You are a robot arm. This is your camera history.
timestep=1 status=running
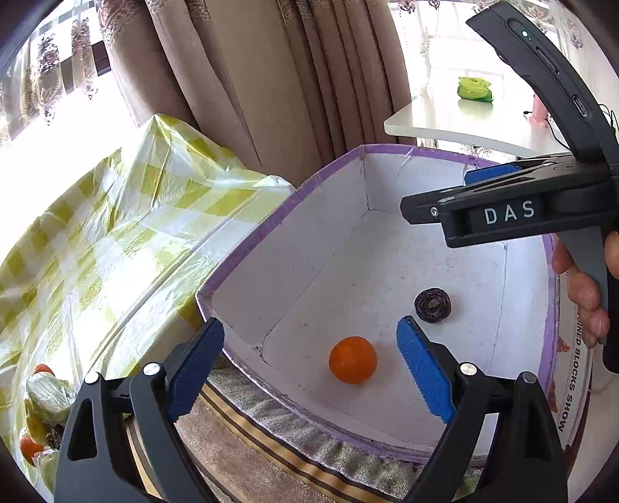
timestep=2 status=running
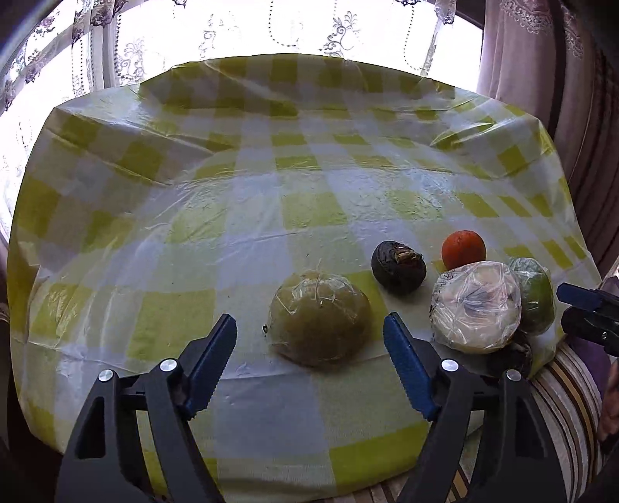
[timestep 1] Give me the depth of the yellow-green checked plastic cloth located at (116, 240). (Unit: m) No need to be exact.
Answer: The camera is 0.33 m from the yellow-green checked plastic cloth located at (116, 240).
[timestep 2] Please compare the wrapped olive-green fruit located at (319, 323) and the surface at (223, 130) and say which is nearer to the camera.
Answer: The wrapped olive-green fruit located at (319, 323) is closer.
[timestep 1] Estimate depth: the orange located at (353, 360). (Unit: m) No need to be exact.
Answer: That's 0.19 m.
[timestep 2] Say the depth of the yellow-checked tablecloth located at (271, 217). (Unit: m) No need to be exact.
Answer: About 0.22 m.
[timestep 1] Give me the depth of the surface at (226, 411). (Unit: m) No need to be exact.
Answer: It's 0.12 m away.
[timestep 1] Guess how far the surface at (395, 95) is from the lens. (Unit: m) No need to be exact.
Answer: Roughly 0.57 m from the viewpoint.
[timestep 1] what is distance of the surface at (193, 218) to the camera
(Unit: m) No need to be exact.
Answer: About 0.28 m.
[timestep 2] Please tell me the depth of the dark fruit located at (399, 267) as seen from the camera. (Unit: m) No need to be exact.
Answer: Roughly 0.15 m from the viewpoint.
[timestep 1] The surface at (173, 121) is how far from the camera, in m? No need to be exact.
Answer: Approximately 0.32 m.
